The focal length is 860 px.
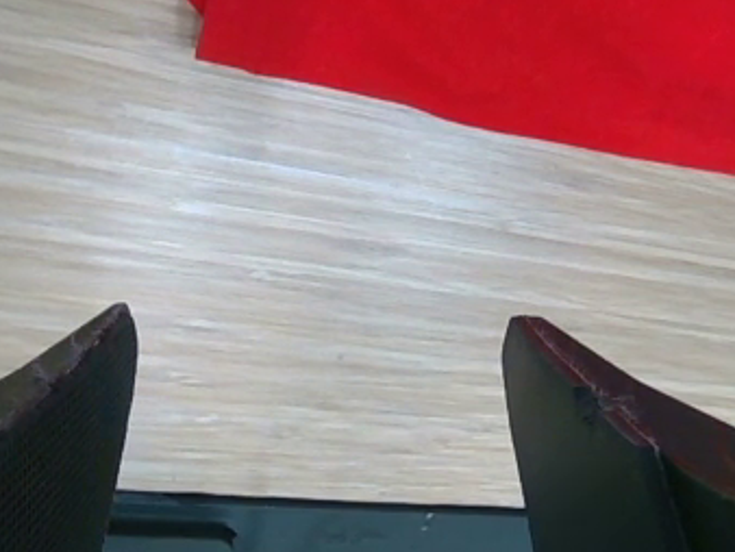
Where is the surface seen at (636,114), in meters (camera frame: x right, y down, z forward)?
(0.102, -0.062, 0.325)

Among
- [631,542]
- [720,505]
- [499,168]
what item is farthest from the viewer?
[499,168]

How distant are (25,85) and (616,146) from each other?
0.702ft

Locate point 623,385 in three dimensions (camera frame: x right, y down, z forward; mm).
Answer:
(32, 14, 108)

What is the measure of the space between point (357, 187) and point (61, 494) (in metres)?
0.210

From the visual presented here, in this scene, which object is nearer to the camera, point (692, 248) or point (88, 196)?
point (88, 196)

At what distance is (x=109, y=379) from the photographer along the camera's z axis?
12.9 cm

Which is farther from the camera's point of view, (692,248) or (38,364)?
(692,248)

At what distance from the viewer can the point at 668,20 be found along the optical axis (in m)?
0.312

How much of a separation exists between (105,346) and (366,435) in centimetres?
23.8

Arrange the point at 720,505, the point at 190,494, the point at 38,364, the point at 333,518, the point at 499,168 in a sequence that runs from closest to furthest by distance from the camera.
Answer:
the point at 720,505 < the point at 38,364 < the point at 499,168 < the point at 190,494 < the point at 333,518

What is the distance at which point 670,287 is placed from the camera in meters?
0.366

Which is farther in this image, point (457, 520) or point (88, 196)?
point (457, 520)

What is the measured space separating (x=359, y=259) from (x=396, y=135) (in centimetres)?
4.9

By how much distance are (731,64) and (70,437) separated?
0.984 ft

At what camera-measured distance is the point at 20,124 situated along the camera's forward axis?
0.263m

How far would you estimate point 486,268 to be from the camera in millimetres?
336

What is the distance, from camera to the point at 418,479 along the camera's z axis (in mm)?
372

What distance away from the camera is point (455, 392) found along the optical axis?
1.174 feet

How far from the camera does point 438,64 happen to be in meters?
0.293

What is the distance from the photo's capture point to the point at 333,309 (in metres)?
0.324

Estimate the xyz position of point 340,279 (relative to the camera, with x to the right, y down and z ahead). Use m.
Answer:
(-0.010, 0.001, 0.319)

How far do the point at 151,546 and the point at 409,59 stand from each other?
21.3 cm
